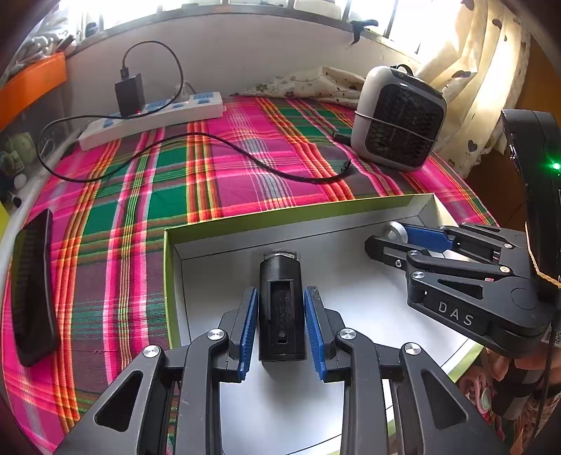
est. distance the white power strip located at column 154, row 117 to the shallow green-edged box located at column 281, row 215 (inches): 10.8
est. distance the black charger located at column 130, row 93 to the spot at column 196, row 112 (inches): 4.7
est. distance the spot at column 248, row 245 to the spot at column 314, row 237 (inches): 2.0
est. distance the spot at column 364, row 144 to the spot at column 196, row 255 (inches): 8.9
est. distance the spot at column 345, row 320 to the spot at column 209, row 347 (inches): 3.7
